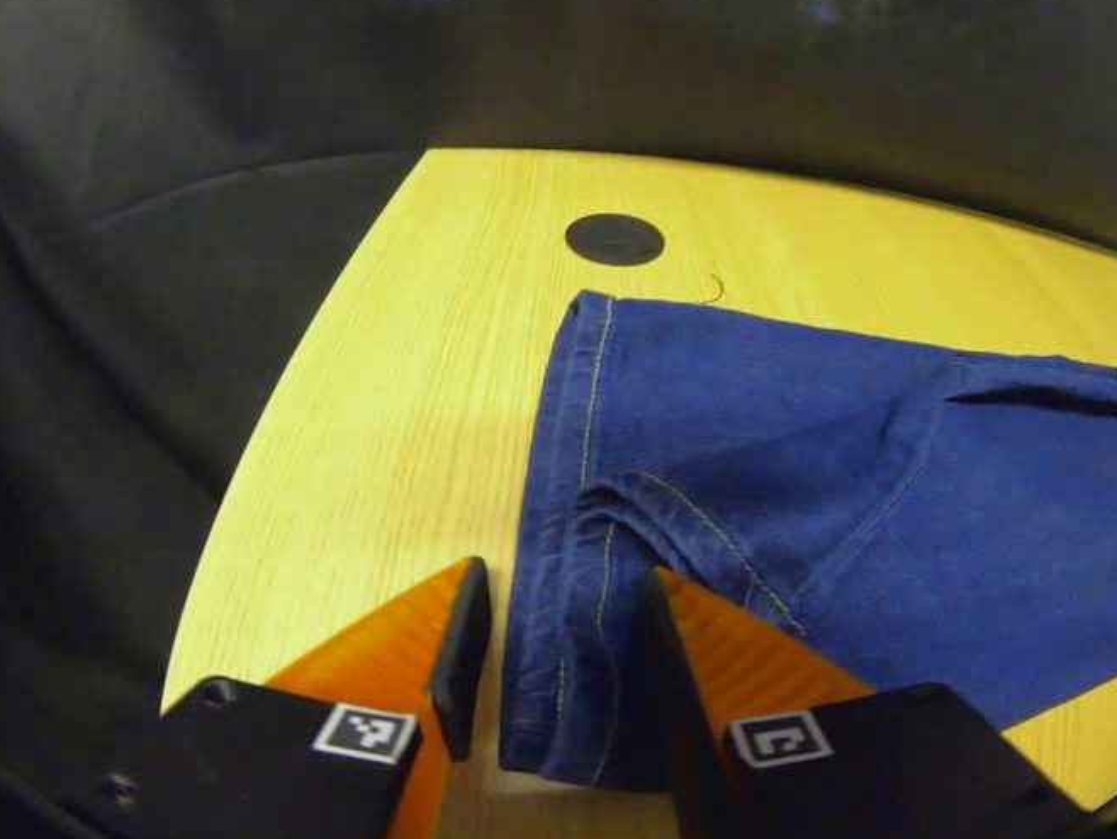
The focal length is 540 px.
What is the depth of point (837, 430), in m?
0.17
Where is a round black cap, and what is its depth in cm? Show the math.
Position in the image: (615, 240)
Endpoints: (566, 240), (664, 240)
Apparent span = 664 - 566 = 98 px
Real span ≈ 5.4 cm
Depth = focal length · real span / apparent span = 540 · 5.4 / 98 = 29.8 cm
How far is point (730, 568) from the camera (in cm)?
13.6
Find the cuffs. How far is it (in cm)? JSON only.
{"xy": [564, 542], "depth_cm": 14.4}
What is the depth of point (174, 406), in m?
0.46
